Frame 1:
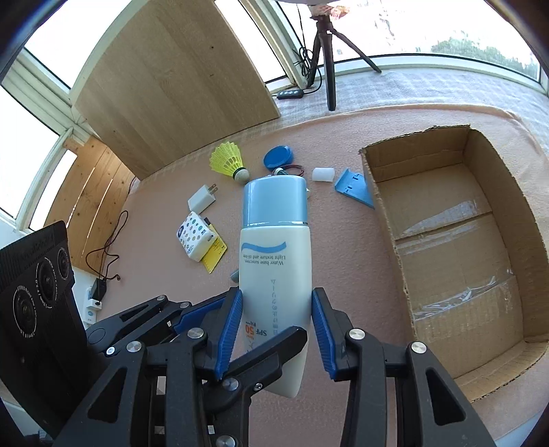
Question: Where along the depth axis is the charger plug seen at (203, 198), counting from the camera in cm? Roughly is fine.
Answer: 36 cm.

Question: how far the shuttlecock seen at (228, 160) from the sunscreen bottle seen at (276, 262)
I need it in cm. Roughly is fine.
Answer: 28 cm.

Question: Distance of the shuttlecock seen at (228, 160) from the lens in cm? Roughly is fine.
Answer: 34 cm.

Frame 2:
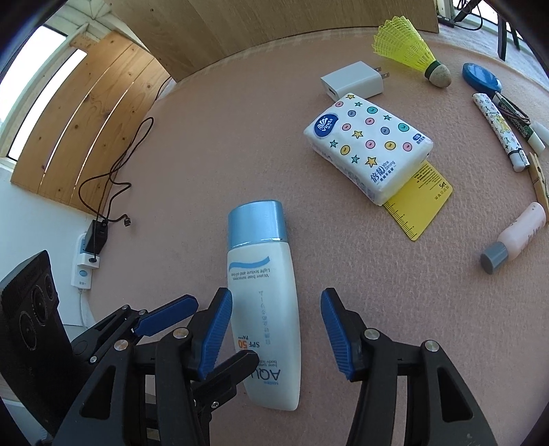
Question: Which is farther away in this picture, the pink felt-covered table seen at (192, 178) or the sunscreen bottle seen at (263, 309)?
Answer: The pink felt-covered table.

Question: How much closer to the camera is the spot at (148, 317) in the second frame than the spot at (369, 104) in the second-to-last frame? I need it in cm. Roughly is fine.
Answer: 17 cm.

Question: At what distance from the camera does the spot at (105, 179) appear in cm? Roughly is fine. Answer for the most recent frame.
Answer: 35 cm.

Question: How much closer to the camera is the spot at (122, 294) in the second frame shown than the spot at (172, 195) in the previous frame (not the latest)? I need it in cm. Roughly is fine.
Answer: 22 cm.

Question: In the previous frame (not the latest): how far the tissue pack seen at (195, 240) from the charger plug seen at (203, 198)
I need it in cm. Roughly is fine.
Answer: 9 cm.

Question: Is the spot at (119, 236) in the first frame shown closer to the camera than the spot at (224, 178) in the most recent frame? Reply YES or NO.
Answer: NO.

